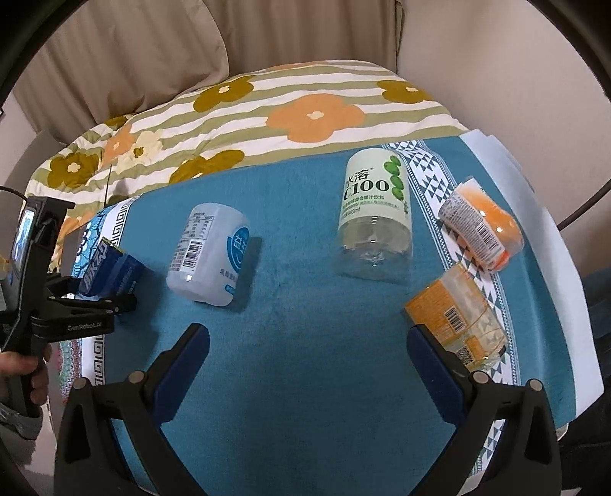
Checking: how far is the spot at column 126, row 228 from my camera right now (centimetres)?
It's about 26.6 cm away.

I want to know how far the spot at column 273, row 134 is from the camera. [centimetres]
59.3 cm or so.

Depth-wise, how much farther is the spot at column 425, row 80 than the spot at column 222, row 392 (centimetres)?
I'd say 59.0 cm.

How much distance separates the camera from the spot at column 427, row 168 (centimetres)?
Its depth is about 25.7 cm.

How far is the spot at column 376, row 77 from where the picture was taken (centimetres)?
Looks like 74.0 cm.

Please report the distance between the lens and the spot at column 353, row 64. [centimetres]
Somewhere near 81.4 cm.

